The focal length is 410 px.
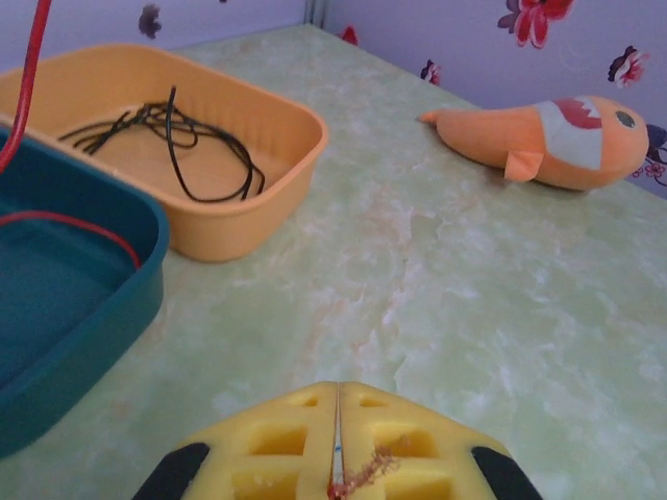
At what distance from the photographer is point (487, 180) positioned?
44.4cm

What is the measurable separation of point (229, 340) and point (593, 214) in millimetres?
396

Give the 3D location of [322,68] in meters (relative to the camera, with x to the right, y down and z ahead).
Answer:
(-0.016, -0.257, 0.577)

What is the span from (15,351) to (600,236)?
19.17 inches

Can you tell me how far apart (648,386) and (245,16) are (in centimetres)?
69.2

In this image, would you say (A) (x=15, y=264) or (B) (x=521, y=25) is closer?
(A) (x=15, y=264)

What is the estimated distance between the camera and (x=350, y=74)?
57.9 centimetres

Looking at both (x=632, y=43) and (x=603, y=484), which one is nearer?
(x=603, y=484)

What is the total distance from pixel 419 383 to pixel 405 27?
1.977 feet

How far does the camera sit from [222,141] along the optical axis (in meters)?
0.404

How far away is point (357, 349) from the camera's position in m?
0.273

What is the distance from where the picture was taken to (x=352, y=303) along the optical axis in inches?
11.77

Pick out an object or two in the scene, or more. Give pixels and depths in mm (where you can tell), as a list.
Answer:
- teal tray (63, 344): 174 mm
- desk (469, 292): 326 mm
- orange tray (250, 224): 277 mm
- black cable (172, 123)

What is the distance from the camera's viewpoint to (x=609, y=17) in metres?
0.493

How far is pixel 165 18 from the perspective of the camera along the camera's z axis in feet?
1.807

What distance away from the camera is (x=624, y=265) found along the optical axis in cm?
38.2

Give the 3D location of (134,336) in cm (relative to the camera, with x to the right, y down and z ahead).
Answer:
(-11.5, 5.1, 23.6)

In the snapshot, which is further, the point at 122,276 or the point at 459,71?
the point at 459,71
